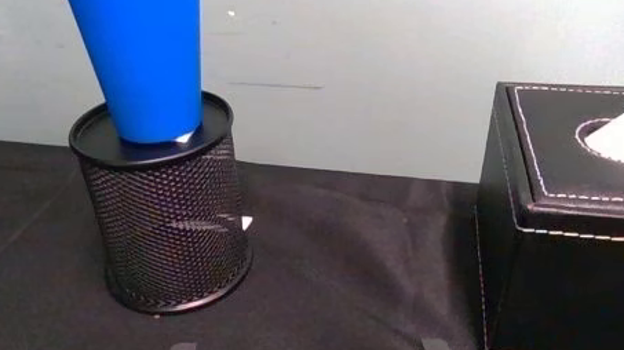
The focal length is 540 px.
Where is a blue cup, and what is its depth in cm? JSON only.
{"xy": [134, 0], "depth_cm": 22.2}
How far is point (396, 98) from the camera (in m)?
0.649
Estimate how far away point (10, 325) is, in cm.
29.7
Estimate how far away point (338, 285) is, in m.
0.307
